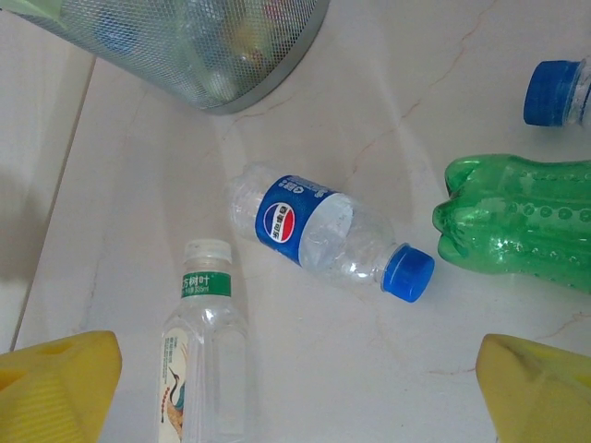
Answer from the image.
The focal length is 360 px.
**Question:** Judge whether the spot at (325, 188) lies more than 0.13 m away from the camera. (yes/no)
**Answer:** yes

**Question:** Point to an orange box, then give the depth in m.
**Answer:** I don't see the orange box anywhere in the frame.

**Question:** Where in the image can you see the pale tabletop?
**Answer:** (306, 368)

